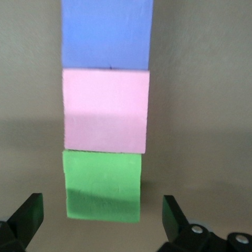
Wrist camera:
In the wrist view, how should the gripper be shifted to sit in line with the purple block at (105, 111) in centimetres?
Move 0.3 centimetres to the right and 7.6 centimetres up.

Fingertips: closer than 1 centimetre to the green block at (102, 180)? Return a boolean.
false

